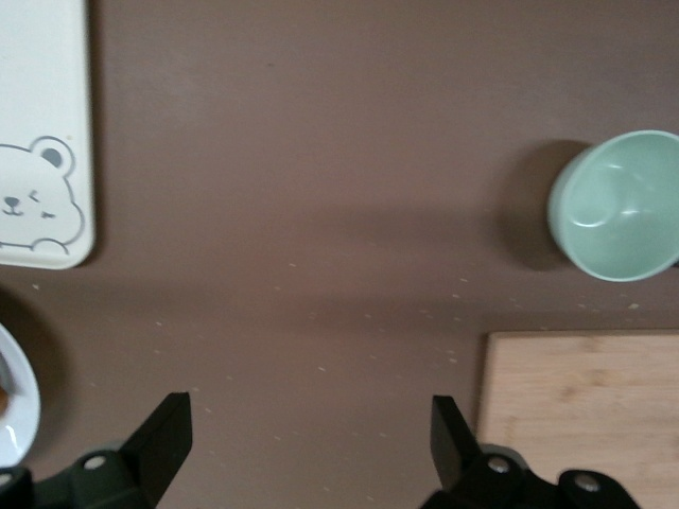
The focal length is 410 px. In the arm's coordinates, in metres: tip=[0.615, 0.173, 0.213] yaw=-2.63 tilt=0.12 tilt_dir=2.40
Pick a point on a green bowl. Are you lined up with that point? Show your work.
Green bowl: at (613, 198)
Where the gripper would land: (319, 268)
Error right in the image ≈ 0.260 m
Error up in the image ≈ 0.062 m
Image right, in the arm's axes = (cos(yaw), sin(yaw)) = (cos(-2.63), sin(-2.63)) = (-0.872, -0.490)
Image up, in the arm's axes = (-sin(yaw), cos(yaw)) = (0.490, -0.872)
Move = error right × image right + error up × image up = 0.260 × (-0.872, -0.490) + 0.062 × (0.490, -0.872) = (-0.196, -0.181) m
Target = tip + move = (0.615, 0.173) + (-0.196, -0.181) = (0.419, -0.008) m
Distance to move = √((-0.196)² + (-0.181)²) = 0.267 m
Lined up (within 0.02 m)? 0.267 ≥ 0.02, so no
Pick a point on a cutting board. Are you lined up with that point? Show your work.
Cutting board: at (576, 400)
Where the gripper would land: (319, 268)
Error right in the image ≈ 0.256 m
Error up in the image ≈ -0.141 m
Image right, in the arm's axes = (cos(yaw), sin(yaw)) = (cos(-2.63), sin(-2.63)) = (-0.872, -0.490)
Image up, in the arm's axes = (-sin(yaw), cos(yaw)) = (0.490, -0.872)
Move = error right × image right + error up × image up = 0.256 × (-0.872, -0.490) + (-0.141) × (0.490, -0.872) = (-0.292, -0.002) m
Target = tip + move = (0.615, 0.173) + (-0.292, -0.002) = (0.323, 0.171) m
Distance to move = √((-0.292)² + (-0.002)²) = 0.292 m
Lined up (within 0.02 m)? 0.292 ≥ 0.02, so no
